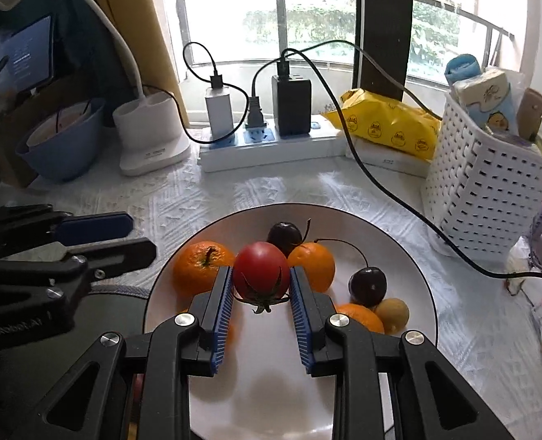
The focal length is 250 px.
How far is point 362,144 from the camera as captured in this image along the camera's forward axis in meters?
0.272

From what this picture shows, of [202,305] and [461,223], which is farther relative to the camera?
[461,223]

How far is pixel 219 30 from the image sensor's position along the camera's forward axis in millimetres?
1415

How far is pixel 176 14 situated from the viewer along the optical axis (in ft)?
4.238

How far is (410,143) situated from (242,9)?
173.4 centimetres

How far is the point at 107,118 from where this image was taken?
364 millimetres

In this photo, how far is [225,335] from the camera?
84mm

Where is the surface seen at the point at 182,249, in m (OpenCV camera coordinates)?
(-0.061, 0.021, 0.166)

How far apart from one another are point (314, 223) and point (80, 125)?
30.5 cm

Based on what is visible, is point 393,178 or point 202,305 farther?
point 393,178

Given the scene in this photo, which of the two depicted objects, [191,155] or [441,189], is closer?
[441,189]

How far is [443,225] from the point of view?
174mm

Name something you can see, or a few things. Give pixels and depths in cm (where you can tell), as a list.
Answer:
- large mandarin (202,268): 14.2 cm
- white perforated basket (485,192)
- yellow packet (387,127): 24.2 cm
- blue bowl (63,152): 23.9 cm
- power strip (272,147): 27.5 cm
- white plate (394,265): 15.9 cm

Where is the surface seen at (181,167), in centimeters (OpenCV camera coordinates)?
(-11.1, -6.5, 29.4)

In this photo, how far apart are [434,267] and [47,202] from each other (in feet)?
1.531

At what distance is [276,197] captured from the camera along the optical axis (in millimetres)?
247

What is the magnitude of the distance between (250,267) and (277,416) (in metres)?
0.090

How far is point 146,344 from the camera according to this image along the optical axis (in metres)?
0.071
